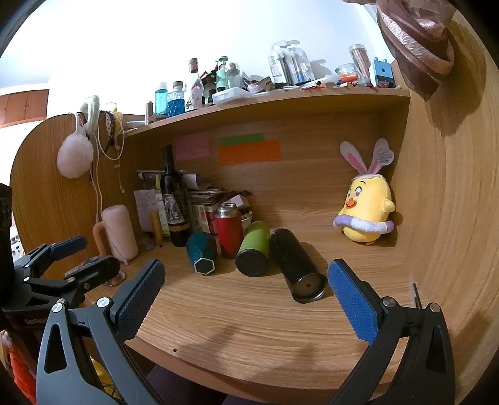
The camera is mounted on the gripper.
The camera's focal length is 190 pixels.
Which is nearer the left edge of the frame, the black tumbler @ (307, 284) or the red flask?
=> The red flask
From the camera's view, a person staring at the black tumbler hears 'look at the red flask'. Which way do they turn, right or left?
=> Left
Ranking the objects by how close they appear to the image's bottom edge, closest first, does the black tumbler rank above the red flask?
=> Yes
